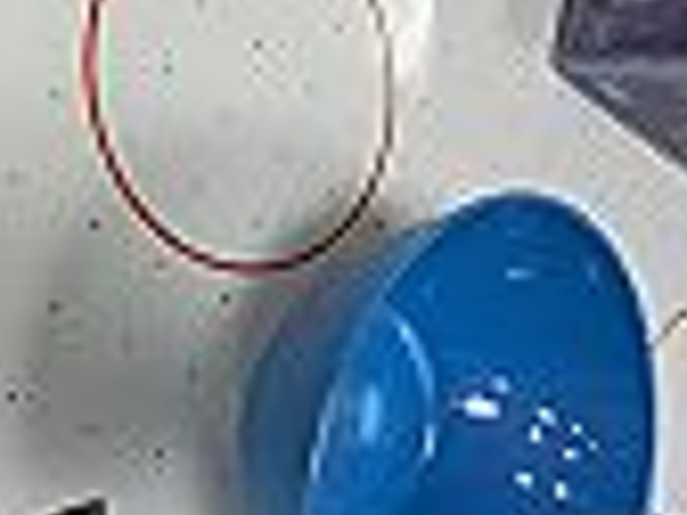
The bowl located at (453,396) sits 0.290 meters from the camera.
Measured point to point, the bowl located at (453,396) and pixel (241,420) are 0.091 meters apart.
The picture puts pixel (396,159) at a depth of 0.278 meters.
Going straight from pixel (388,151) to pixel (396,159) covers 0.005 meters.
